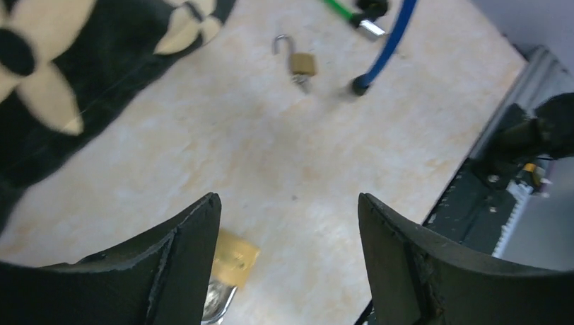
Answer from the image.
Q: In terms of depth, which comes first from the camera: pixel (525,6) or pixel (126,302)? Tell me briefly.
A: pixel (126,302)
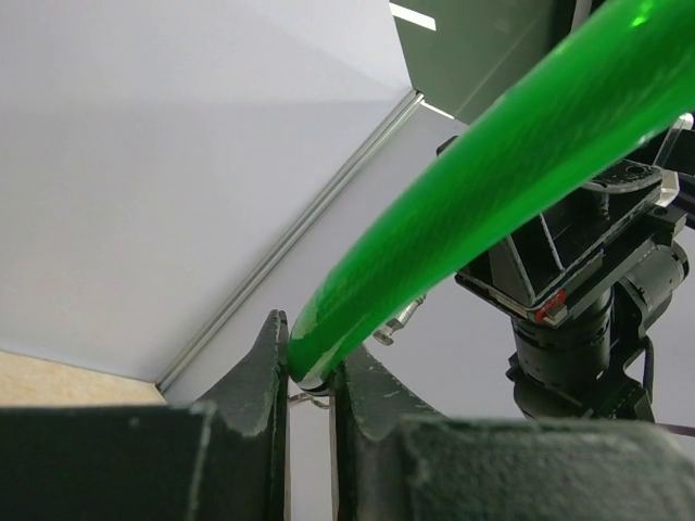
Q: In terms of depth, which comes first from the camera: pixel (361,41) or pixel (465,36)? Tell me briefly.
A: pixel (361,41)
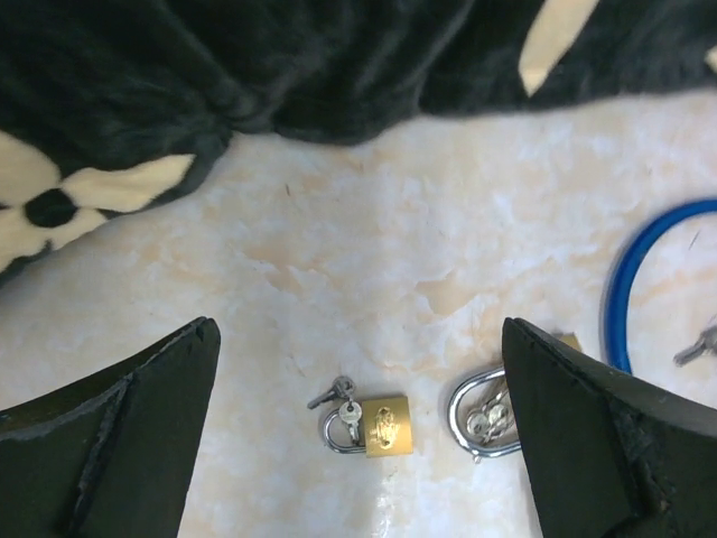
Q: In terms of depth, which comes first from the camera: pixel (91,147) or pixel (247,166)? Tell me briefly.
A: pixel (91,147)
